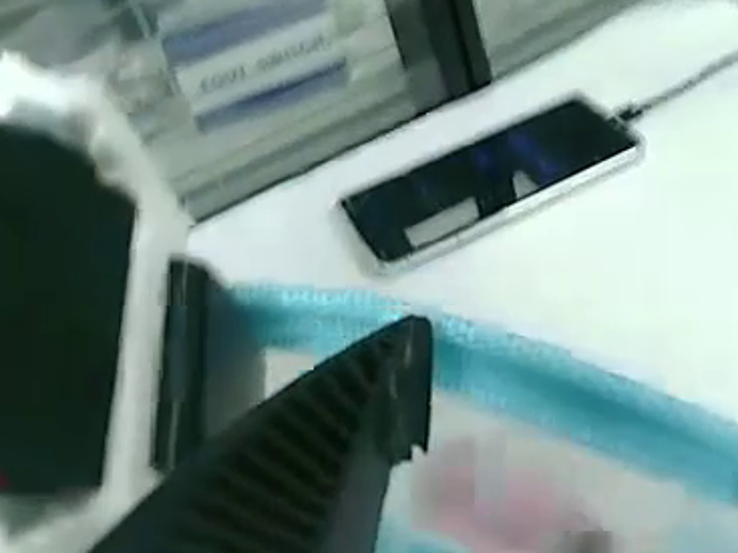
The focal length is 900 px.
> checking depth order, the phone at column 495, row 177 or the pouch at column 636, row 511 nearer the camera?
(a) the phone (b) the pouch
b
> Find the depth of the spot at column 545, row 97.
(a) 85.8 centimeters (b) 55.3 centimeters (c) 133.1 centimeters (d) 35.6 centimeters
b
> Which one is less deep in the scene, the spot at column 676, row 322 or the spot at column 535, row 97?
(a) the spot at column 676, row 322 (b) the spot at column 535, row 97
a
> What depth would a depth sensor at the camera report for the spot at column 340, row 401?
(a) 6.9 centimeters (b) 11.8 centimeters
b
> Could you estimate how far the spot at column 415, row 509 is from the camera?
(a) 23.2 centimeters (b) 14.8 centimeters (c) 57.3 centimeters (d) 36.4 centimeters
d
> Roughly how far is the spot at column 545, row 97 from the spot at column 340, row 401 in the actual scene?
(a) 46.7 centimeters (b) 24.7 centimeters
a
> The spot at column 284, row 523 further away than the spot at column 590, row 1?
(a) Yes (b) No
b
